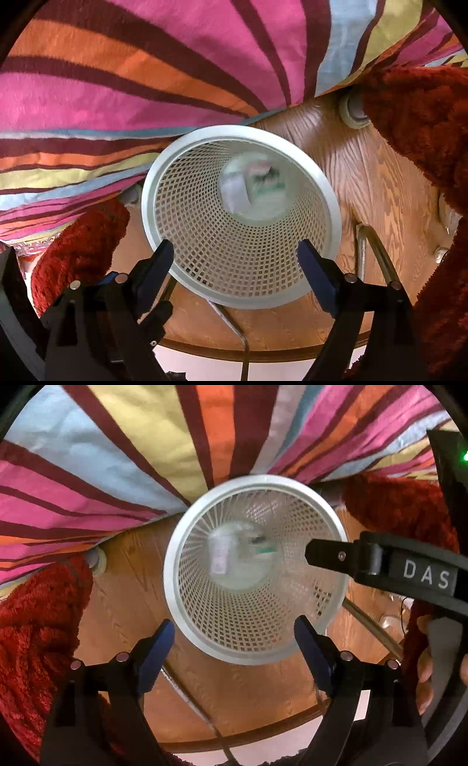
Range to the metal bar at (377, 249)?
0.225 metres

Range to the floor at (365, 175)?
0.307 metres

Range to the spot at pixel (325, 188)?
0.147 metres

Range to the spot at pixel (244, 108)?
0.145 metres

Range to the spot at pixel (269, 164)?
0.320 metres

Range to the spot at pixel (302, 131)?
0.325 metres

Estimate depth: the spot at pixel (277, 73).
0.096 metres

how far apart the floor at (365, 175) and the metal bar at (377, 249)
0.160 metres

